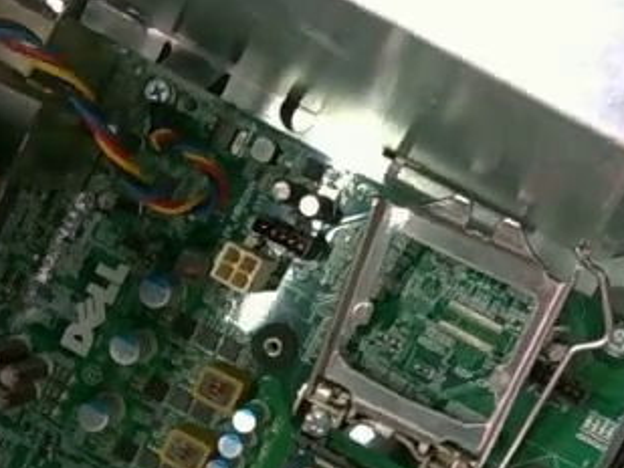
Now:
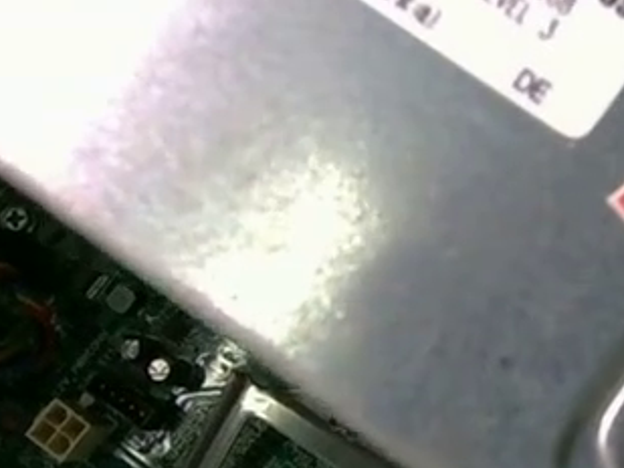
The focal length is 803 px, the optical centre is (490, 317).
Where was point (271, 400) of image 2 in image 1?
[412, 215]
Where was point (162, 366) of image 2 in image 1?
[311, 202]
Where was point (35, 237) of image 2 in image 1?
[177, 107]
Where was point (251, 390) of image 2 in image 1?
[393, 210]
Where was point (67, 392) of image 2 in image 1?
[233, 237]
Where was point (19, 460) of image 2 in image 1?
[204, 301]
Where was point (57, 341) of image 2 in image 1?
[216, 195]
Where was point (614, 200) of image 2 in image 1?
out of view
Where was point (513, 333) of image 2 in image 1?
out of view
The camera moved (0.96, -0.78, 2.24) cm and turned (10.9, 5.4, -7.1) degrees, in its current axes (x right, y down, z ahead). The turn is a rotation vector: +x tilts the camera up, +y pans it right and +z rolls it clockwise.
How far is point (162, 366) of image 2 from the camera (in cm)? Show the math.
In image 1: (311, 202)
Lens distortion: small
With the camera's turn undone = (311, 202) rotated by (-10.9, -5.4, 7.1) degrees = (239, 328)
Shift in x = 239 - 162 = 77 px
Pixels from centre = 239 - 490 = -251 px
Depth = (focal length * move right - pixels from centre * move ahead) / shift = (803 * 0.96 - (-251) * 2.24) / 77 = (770.88 - (-562.24)) / 77 = 1333.12 / 77 = 17.3 cm
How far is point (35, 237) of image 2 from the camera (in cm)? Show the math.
In image 1: (177, 107)
Lens distortion: small
With the camera's turn undone = (177, 107) rotated by (-10.9, -5.4, 7.1) degrees = (119, 217)
Shift in x = 119 - 35 = 84 px
Pixels from centre = 119 - 490 = -371 px
Depth = (focal length * move right - pixels from centre * move ahead) / shift = (803 * 0.96 - (-371) * 2.24) / 84 = (770.88 - (-831.04)) / 84 = 1601.92 / 84 = 19.1 cm
